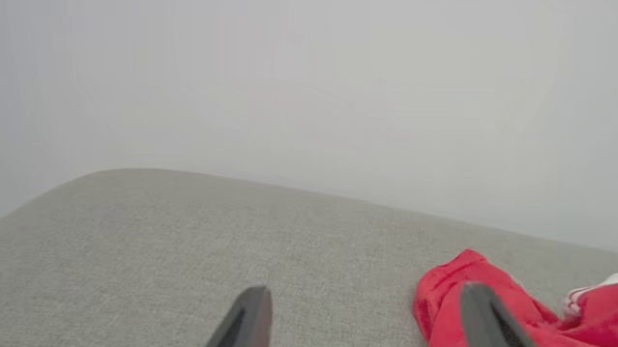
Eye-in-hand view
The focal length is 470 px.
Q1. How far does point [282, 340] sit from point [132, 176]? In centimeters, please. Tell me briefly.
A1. Measured in 3D, the distance from point [132, 176] to point [282, 340] is 34 centimetres.

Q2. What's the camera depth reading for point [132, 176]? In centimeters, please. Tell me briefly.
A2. In camera coordinates, point [132, 176] has a depth of 56 centimetres.

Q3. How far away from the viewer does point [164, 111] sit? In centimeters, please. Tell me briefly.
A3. Point [164, 111] sits 73 centimetres from the camera.

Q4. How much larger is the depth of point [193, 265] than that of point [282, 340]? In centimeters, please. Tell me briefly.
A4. Along the optical axis, point [193, 265] is offset behind point [282, 340] by 7 centimetres.

